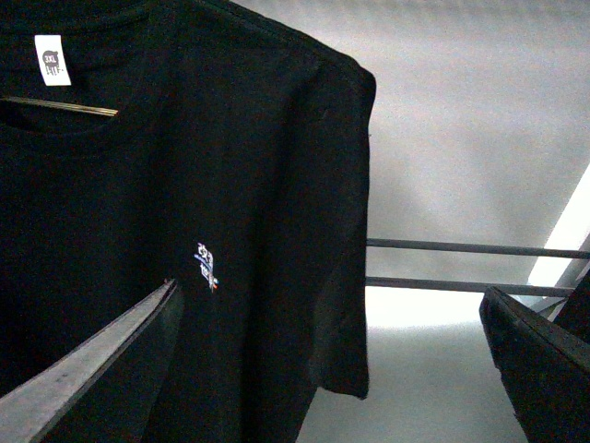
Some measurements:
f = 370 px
Input: Work out how far left or right the white neck label is from the claw.
Output: 15.5 centimeters left.
Input: Up-down offset from the TCP line to the white neck label, per the wrist camera?
Output: 4.4 centimeters up.
